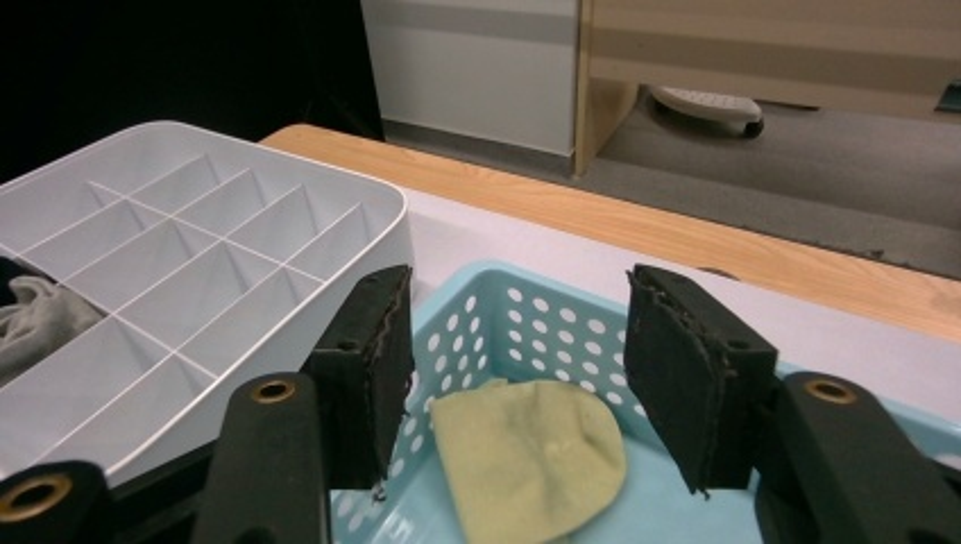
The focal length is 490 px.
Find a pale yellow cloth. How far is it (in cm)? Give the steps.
Location: (529, 436)
Opposite edges: (450, 480), (620, 437)
Apparent size = √((620 − 450)² + (480 − 437)²) = 175 px
Actual size ≈ 8.7 cm
Distance = focal length × actual size / apparent size = 490 × 8.7 / 175 = 24.4 cm
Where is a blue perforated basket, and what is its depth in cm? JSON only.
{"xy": [508, 325], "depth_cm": 27.1}
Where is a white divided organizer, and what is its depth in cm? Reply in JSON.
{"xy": [214, 236], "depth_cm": 34.0}
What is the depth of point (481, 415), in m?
0.243
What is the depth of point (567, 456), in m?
0.246
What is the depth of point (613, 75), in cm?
135.9
